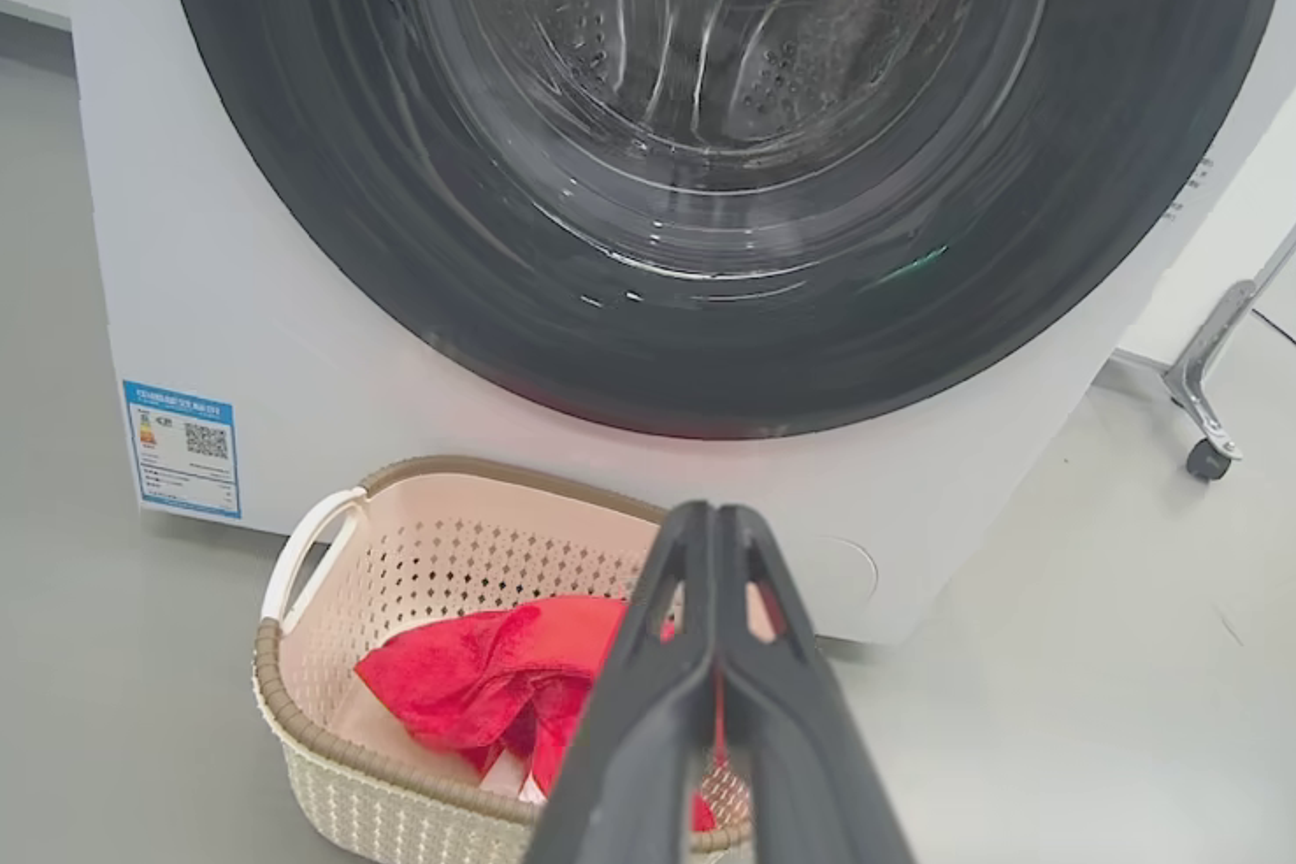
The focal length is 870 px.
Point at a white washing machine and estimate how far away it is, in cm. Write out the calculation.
Position in the image: (659, 90)
Edges: (95, 201), (1173, 201)
Span in pixels = 1173 - 95 = 1078 px
Physical span: about 52.7 cm
Distance from the camera = focal length * physical span / span in pixels = 870 * 52.7 / 1078 = 42.5 cm
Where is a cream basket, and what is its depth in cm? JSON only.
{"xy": [457, 538], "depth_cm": 54.9}
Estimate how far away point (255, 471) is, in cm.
55.1
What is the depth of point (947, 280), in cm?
43.1
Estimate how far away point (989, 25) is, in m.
0.409
